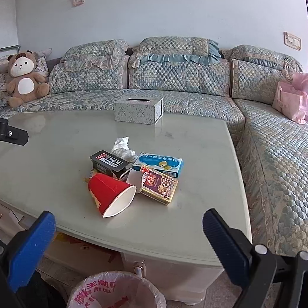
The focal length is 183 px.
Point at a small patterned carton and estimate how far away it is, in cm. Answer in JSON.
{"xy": [159, 186], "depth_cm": 37.6}
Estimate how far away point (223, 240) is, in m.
0.084
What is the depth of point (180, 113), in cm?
80.7
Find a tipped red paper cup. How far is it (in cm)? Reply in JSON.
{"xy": [110, 193], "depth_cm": 35.0}
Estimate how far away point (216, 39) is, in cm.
134.1
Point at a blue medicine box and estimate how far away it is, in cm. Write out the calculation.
Position in the image: (158, 162)
Edge pixels: (136, 159), (181, 169)
Apparent size = √((181 - 136)² + (169 - 159)²) = 46 px
Actual size ≈ 11.2 cm
Depth = focal length × actual size / apparent size = 183 × 11.2 / 46 = 44.6 cm
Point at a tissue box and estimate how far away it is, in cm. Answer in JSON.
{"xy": [138, 110], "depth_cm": 71.3}
